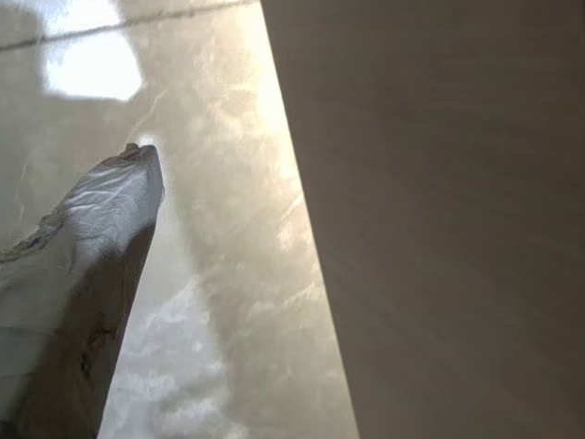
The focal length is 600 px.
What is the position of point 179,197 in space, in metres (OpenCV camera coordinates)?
(-0.107, -0.021, 0.591)

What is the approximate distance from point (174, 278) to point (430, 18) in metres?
0.462

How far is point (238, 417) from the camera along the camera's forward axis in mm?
671

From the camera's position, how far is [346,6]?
0.790 ft

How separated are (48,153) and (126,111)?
7.6cm

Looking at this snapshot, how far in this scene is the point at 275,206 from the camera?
626 millimetres

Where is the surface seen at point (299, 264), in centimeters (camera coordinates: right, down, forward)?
(0.9, 4.9, 65.3)

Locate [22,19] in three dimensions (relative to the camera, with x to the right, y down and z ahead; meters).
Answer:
(-0.221, -0.165, 0.510)

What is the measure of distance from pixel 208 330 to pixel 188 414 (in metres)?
0.095

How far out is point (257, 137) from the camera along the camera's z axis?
600 mm

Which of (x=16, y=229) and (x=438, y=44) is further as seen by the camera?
(x=16, y=229)

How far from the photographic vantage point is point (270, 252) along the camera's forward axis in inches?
25.03

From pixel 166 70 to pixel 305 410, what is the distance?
40.6 cm

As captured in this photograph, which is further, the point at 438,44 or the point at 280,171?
the point at 280,171

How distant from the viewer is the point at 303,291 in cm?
66.2

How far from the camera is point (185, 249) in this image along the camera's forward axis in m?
0.604

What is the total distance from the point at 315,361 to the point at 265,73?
32.4cm

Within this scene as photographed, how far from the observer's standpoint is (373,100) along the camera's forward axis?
24.4cm

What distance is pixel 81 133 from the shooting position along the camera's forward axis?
546mm

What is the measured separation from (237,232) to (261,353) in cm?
14.1
